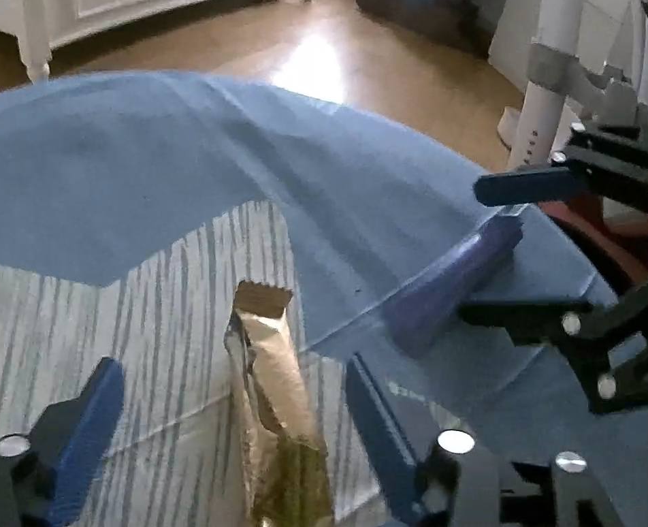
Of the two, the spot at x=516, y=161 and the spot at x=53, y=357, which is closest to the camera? the spot at x=53, y=357
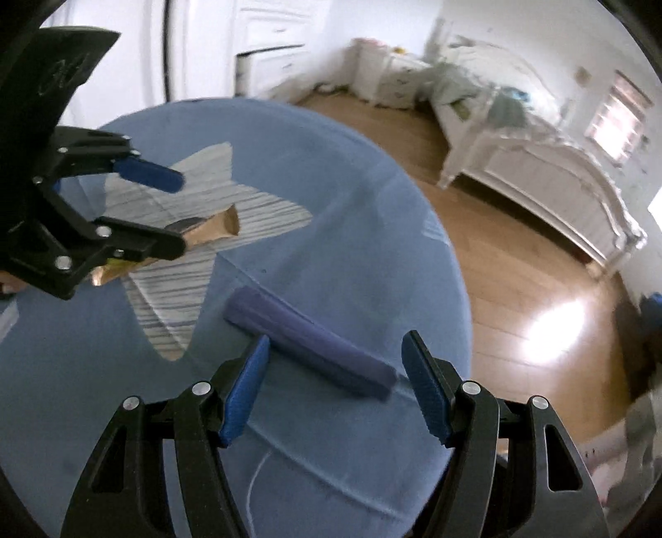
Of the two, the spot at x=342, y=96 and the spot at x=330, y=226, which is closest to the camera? the spot at x=330, y=226
